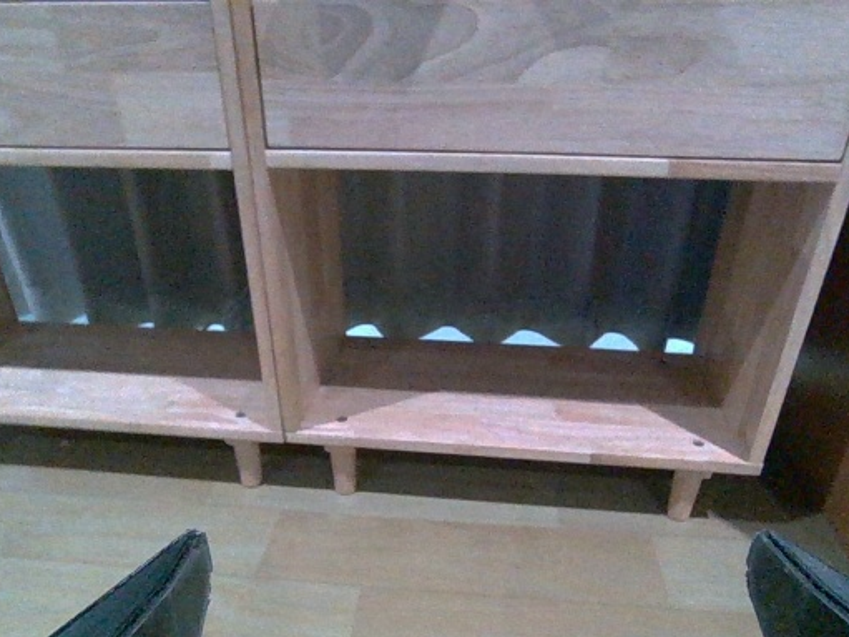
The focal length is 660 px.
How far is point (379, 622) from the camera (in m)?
0.743
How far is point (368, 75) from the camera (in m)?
0.637
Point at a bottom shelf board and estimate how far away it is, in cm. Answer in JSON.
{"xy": [603, 408], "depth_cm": 92.8}
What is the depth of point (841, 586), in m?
0.085
